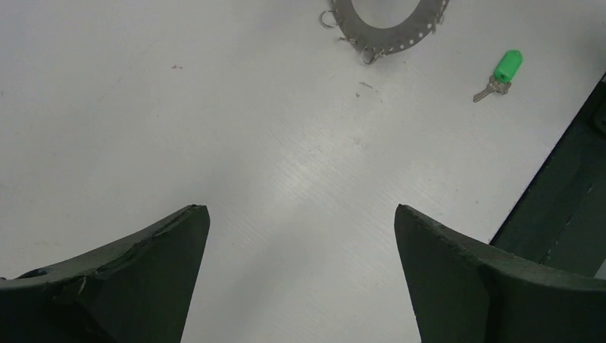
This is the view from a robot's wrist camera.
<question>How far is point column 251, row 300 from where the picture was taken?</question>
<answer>35.6 cm.</answer>
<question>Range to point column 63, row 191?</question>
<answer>34.4 cm.</answer>
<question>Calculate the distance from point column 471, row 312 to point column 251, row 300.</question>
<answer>31.1 cm.</answer>
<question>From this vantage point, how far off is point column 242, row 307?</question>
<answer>35.5 cm.</answer>
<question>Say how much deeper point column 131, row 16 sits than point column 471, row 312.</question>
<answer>28.3 cm.</answer>
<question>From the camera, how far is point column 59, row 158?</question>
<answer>34.5 cm.</answer>
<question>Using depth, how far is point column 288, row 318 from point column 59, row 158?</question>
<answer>30.0 cm.</answer>
